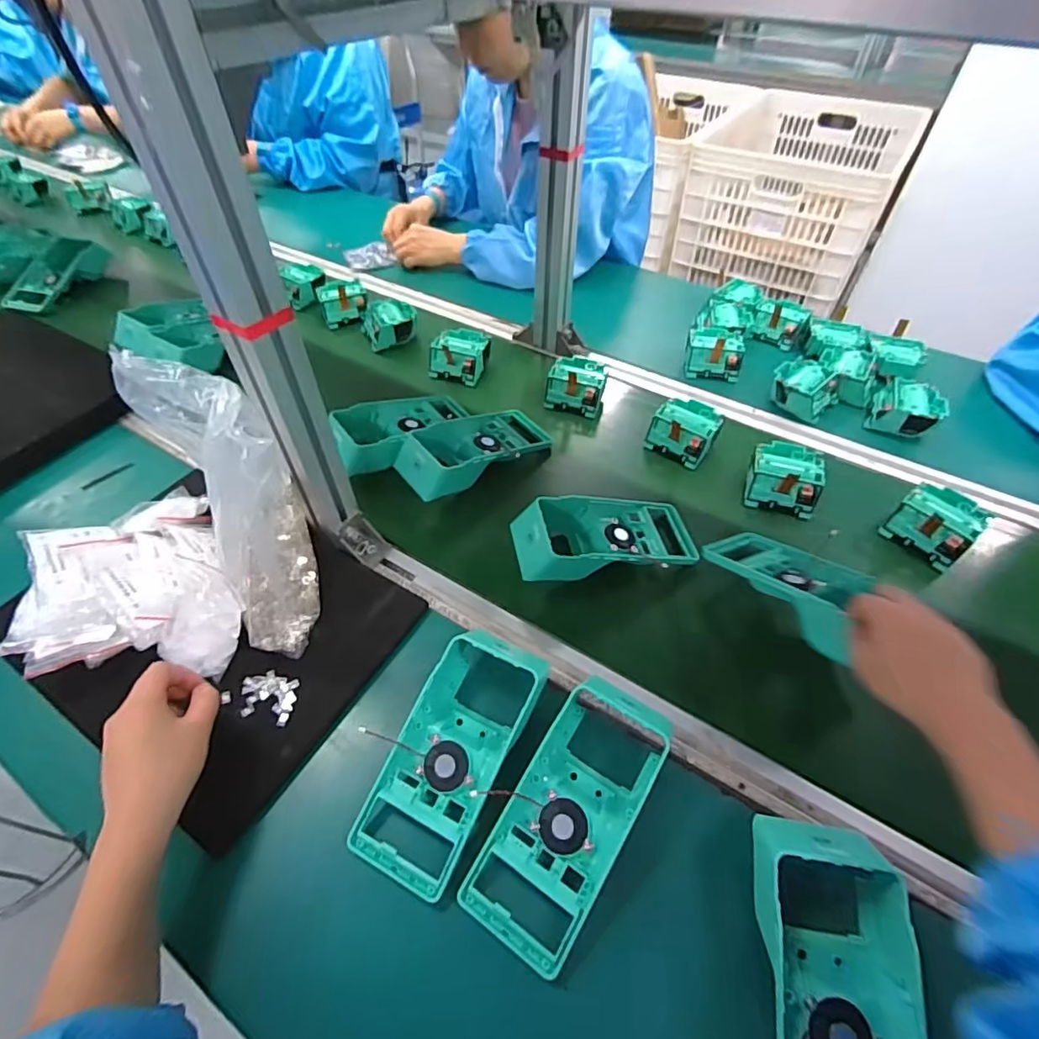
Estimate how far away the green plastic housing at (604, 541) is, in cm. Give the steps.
Edge pixels: (513, 542), (687, 529)
Real span ≈ 18.4 cm
Span in the image = √((687 - 513)² + (542 - 529)²) = 174 px
Focal length ≈ 530 px
Distance = focal length · real span / span in the image = 530 · 18.4 / 174 = 56.0 cm
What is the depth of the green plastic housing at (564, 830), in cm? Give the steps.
Edge pixels: (627, 695), (503, 944)
Real span ≈ 20.2 cm
Span in the image = √((627 - 503)² + (944 - 695)²) = 278 px
Distance = focal length · real span / span in the image = 530 · 20.2 / 278 = 38.5 cm
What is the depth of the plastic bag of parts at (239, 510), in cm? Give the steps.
Edge pixels: (142, 356), (300, 657)
Real span ≈ 28.9 cm
Span in the image = √((300 - 142)² + (657 - 356)²) = 340 px
Distance = focal length · real span / span in the image = 530 · 28.9 / 340 = 45.0 cm
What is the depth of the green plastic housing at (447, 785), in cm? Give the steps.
Edge pixels: (505, 642), (389, 879)
Real span ≈ 20.5 cm
Span in the image = √((505 - 389)² + (879 - 642)²) = 264 px
Distance = focal length · real span / span in the image = 530 · 20.5 / 264 = 41.2 cm
